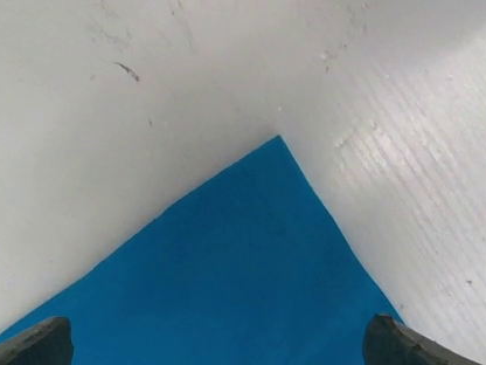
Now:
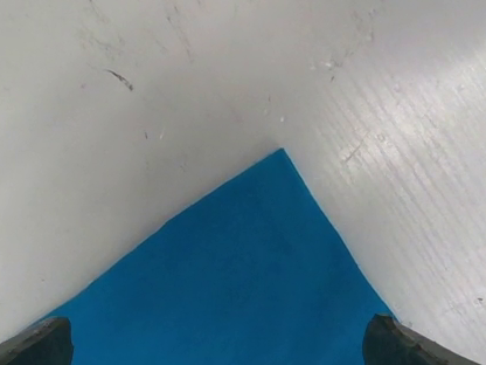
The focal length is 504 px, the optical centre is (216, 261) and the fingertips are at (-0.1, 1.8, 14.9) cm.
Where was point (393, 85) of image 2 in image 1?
[384, 76]
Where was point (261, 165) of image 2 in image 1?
[258, 151]
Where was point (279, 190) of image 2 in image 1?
[276, 175]
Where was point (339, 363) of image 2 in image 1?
[333, 343]
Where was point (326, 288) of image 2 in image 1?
[321, 270]
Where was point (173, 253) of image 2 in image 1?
[175, 236]
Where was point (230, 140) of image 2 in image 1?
[230, 129]
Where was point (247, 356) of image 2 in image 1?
[244, 336]
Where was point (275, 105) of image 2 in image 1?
[272, 95]
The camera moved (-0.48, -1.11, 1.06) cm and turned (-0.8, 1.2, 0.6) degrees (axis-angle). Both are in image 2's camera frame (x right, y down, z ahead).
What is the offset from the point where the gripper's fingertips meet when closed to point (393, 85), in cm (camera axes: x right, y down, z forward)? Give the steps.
In image 1: (384, 76)
Lens distortion: small
Corrected for the turn = (384, 76) rotated by (0.8, -1.2, -0.6) degrees = (371, 68)
Parallax in x = 371 - 393 = -22 px
Pixels from centre = 371 - 216 = 155 px
Depth = (focal length * move right - pixels from centre * move ahead) / parallax = (504 * (-0.48) - 155 * 1.06) / (-22) = (-241.92 - 164.3) / (-22) = -406.22 / (-22) = 18.5 cm
Right of the camera = (x - centre x) * depth / focal length = (393 - 216) * 18.5 / 504 = 6.5 cm
Down from the camera = (y - centre y) * depth / focal length = (85 - 261) * 18.5 / 504 = -6.5 cm
Offset = (right, down, depth) - fingertips = (6.5, -6.5, 18.5) - (-0.1, 1.8, 14.9) = (6.6, -8.3, 3.6) cm
If I closed now, would that point be between the fingertips? no
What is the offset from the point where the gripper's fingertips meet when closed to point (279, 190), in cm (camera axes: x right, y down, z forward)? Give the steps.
In image 1: (276, 175)
Lens distortion: small
Corrected for the turn = (276, 175) rotated by (0.8, -1.2, -0.6) degrees = (265, 167)
Parallax in y = 167 - 190 = -23 px
Pixels from centre = 167 - 261 = -94 px
Depth = (focal length * move down - pixels from centre * move ahead) / parallax = (504 * (-1.11) - (-94) * 1.06) / (-23) = (-559.44 - (-99.64)) / (-23) = -459.8 / (-23) = 20.0 cm
Right of the camera = (x - centre x) * depth / focal length = (279 - 216) * 20.0 / 504 = 2.5 cm
Down from the camera = (y - centre y) * depth / focal length = (190 - 261) * 20.0 / 504 = -2.8 cm
Offset = (right, down, depth) - fingertips = (2.5, -2.8, 20.0) - (-0.1, 1.8, 14.9) = (2.6, -4.6, 5.1) cm
If I closed now, would that point be between the fingertips? no
